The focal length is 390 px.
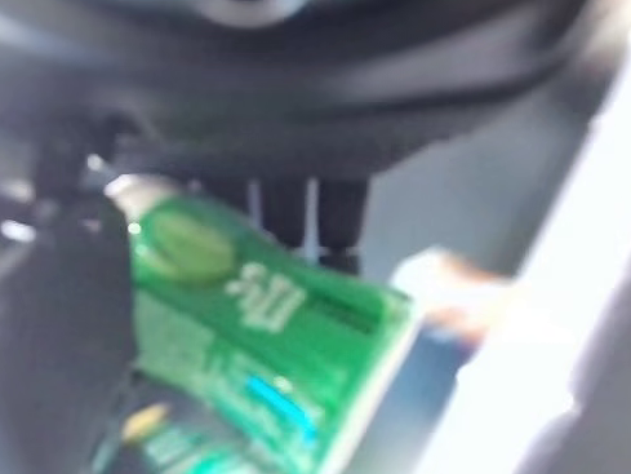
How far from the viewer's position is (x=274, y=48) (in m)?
0.05

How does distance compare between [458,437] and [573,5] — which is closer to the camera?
[573,5]

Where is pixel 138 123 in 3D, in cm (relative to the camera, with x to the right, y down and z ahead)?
(-2.5, -1.6, 5.5)

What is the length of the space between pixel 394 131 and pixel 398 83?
0.01 meters

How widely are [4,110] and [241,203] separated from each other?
65 millimetres

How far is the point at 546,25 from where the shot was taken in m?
0.05

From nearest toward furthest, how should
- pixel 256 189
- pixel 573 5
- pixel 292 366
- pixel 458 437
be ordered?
pixel 573 5
pixel 292 366
pixel 256 189
pixel 458 437

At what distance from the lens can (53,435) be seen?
0.192ft

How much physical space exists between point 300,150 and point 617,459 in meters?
0.24

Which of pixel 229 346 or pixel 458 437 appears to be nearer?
pixel 229 346

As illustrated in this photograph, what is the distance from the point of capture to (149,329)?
0.08 meters

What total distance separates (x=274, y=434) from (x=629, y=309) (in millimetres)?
217

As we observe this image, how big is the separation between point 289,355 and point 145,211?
4.6 cm

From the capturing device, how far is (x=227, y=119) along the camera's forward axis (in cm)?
5.3

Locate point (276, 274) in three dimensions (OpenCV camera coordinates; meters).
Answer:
(-0.008, 0.008, 0.083)

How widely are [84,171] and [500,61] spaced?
0.06 metres

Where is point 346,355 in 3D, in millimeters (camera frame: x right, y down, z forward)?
(6, 23, 74)

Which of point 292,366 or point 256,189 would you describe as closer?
point 292,366

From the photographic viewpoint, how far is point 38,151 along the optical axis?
0.05 metres

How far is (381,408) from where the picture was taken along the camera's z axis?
0.29m

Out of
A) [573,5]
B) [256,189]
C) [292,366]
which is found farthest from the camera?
[256,189]

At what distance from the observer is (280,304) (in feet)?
0.26

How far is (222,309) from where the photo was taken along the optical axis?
0.08 metres
